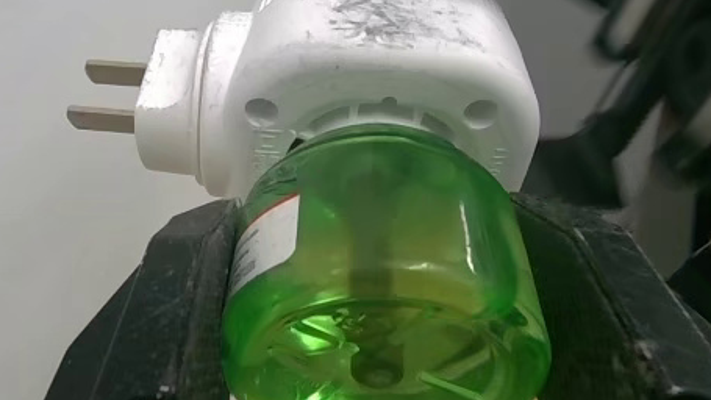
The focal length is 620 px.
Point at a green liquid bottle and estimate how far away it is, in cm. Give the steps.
Pixel: (386, 325)
Opposite edges: (230, 286), (533, 286)
Span in pixels = 533 − 230 = 303 px
Real span ≈ 3.6 cm
Depth = focal length × real span ÷ span in pixels = 620 × 3.6 ÷ 303 = 7.4 cm
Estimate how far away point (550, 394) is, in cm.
7.7
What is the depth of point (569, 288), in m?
0.072
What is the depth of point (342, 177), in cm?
7.7
